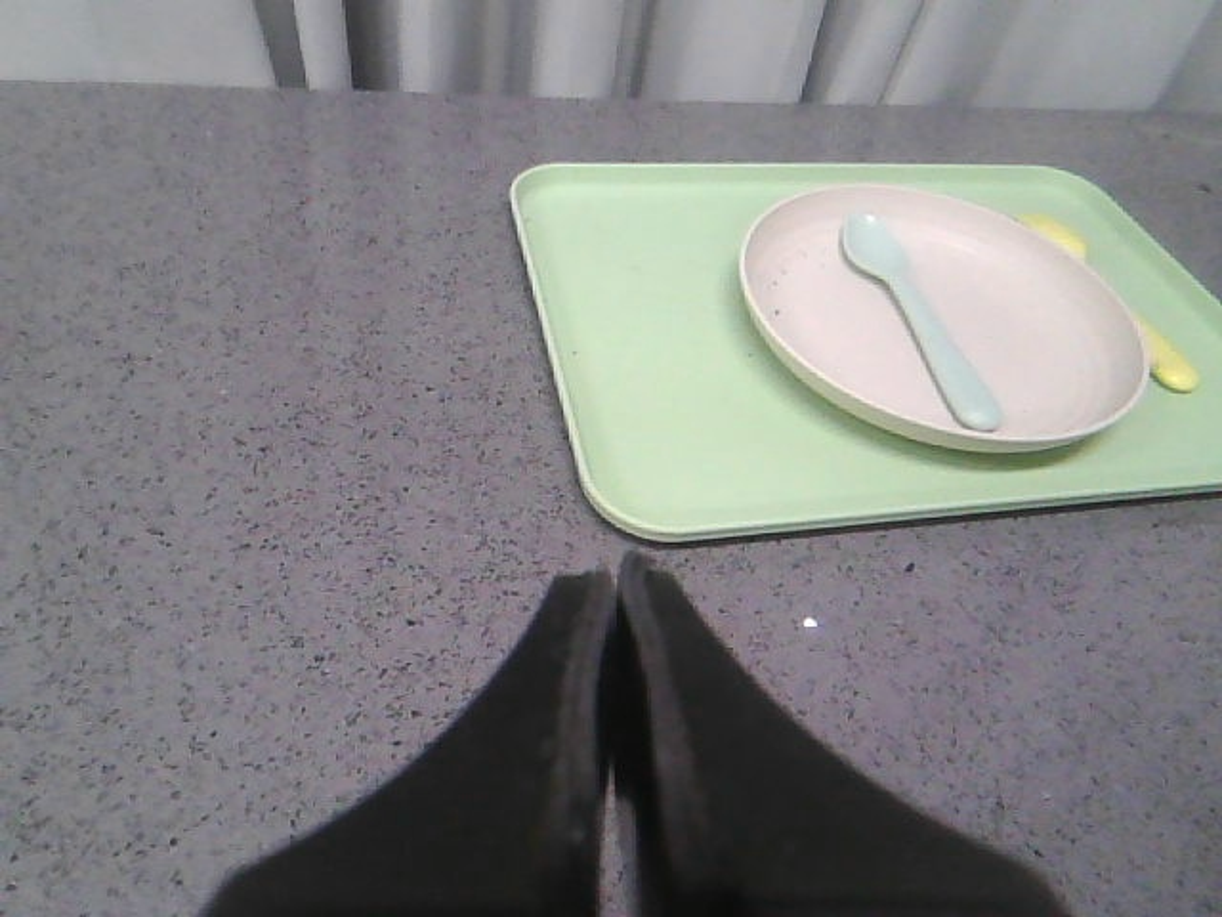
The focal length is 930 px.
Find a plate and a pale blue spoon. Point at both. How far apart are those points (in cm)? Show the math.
Plate: pixel (1045, 333), depth ≈ 47.6 cm
Pale blue spoon: pixel (867, 243), depth ≈ 50.2 cm
Gap in the image plane ≈ 9.6 cm
Depth gap = 50.2 − 47.6 = 2.6 cm
Straight-line distance = √(gap in the image plane² + depth gap²) = √(9.6² + 2.6²) = 9.9 cm
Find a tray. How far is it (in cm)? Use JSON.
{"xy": [697, 438], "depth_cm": 40.1}
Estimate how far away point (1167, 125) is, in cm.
69.7
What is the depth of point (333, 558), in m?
0.34
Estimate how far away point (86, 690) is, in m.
0.29
